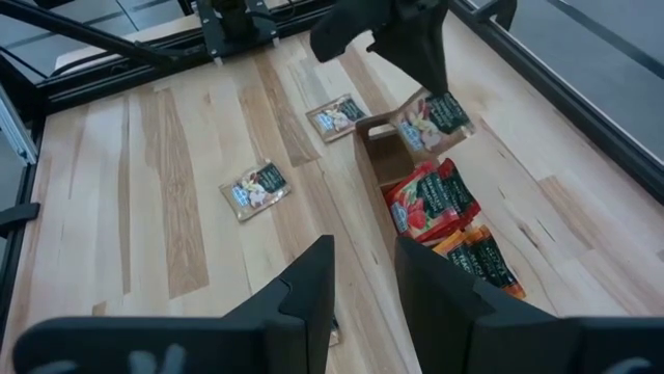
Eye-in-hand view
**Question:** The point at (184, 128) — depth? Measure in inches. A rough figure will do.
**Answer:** 20 in

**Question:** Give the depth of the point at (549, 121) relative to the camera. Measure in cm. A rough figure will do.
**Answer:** 44 cm

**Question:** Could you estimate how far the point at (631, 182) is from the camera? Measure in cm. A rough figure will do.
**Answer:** 38 cm

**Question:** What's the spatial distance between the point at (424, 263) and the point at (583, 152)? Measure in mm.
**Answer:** 434 mm

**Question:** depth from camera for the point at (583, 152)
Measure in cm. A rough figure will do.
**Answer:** 41 cm

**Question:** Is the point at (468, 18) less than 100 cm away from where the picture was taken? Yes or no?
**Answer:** Yes

